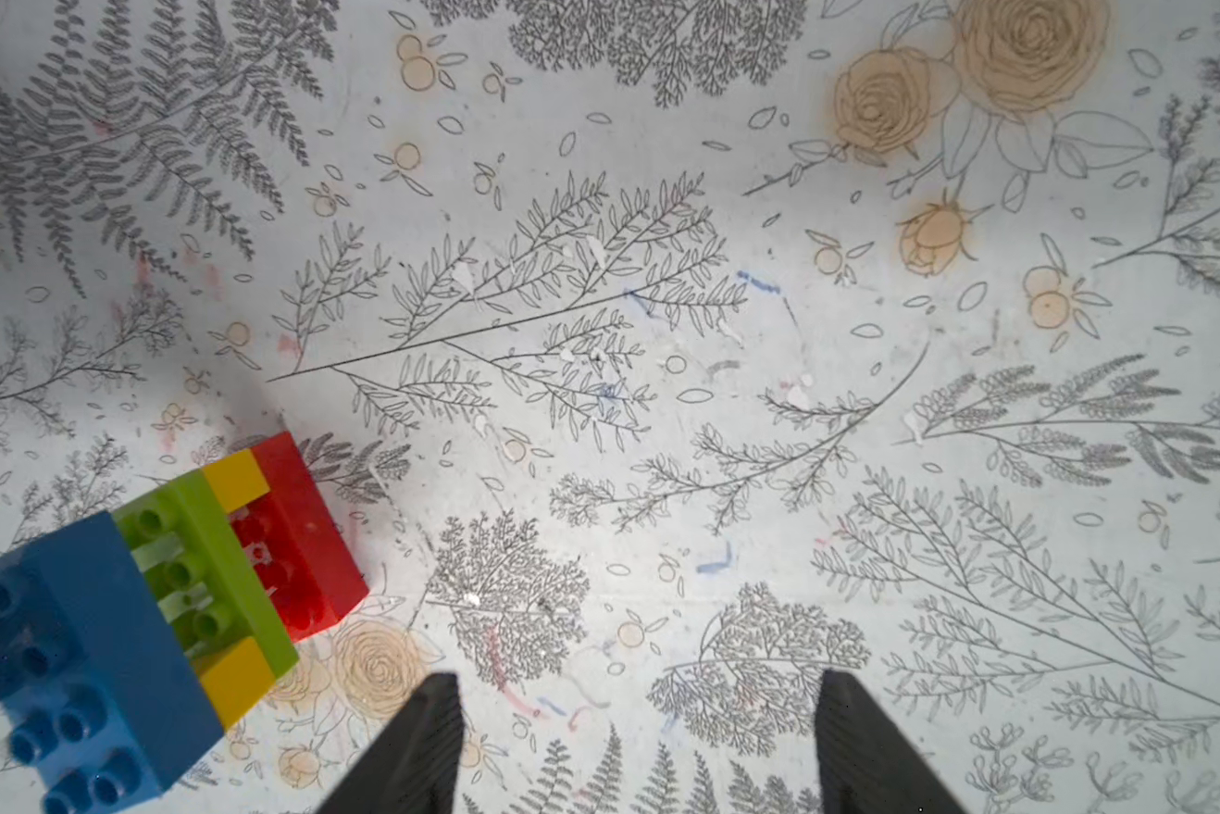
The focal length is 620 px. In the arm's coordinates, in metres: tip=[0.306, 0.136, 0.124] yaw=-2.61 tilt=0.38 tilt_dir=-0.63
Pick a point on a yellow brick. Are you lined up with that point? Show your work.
Yellow brick: at (235, 673)
Going straight down, the gripper lands at: (694, 474)
Error right in the image ≈ -0.121 m
Error up in the image ≈ -0.042 m
Image right, in the arm's axes = (cos(yaw), sin(yaw)) = (cos(-2.61), sin(-2.61)) = (-0.862, -0.507)
Image up, in the arm's axes = (-sin(yaw), cos(yaw)) = (0.507, -0.862)
Move = error right * image right + error up * image up = -0.121 * (-0.862, -0.507) + (-0.042) * (0.507, -0.862) = (0.083, 0.098) m
New position = tip + move = (0.306, 0.136) + (0.083, 0.098) = (0.389, 0.234) m
Distance to move = sqrt(0.083^2 + 0.098^2) = 0.128 m
Lined up (within 0.02 m)? 0.128 >= 0.02, so no
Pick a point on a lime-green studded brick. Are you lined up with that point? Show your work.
Lime-green studded brick: at (174, 527)
Going straight down, the gripper lands at: (694, 474)
Error right in the image ≈ -0.140 m
Error up in the image ≈ -0.006 m
Image right, in the arm's axes = (cos(yaw), sin(yaw)) = (cos(-2.61), sin(-2.61)) = (-0.862, -0.507)
Image up, in the arm's axes = (-sin(yaw), cos(yaw)) = (0.507, -0.862)
Move = error right * image right + error up * image up = -0.140 * (-0.862, -0.507) + (-0.006) * (0.507, -0.862) = (0.118, 0.076) m
New position = tip + move = (0.306, 0.136) + (0.118, 0.076) = (0.424, 0.212) m
Distance to move = sqrt(0.118^2 + 0.076^2) = 0.140 m
Lined up (within 0.02 m)? 0.140 >= 0.02, so no
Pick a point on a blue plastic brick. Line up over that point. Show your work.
Blue plastic brick: at (87, 673)
Going straight down, the gripper lands at: (694, 474)
Error right in the image ≈ -0.133 m
Error up in the image ≈ -0.025 m
Image right, in the arm's axes = (cos(yaw), sin(yaw)) = (cos(-2.61), sin(-2.61)) = (-0.862, -0.507)
Image up, in the arm's axes = (-sin(yaw), cos(yaw)) = (0.507, -0.862)
Move = error right * image right + error up * image up = -0.133 * (-0.862, -0.507) + (-0.025) * (0.507, -0.862) = (0.102, 0.089) m
New position = tip + move = (0.306, 0.136) + (0.102, 0.089) = (0.408, 0.225) m
Distance to move = sqrt(0.102^2 + 0.089^2) = 0.135 m
Lined up before moving (within 0.02 m)? 0.135 >= 0.02, so no
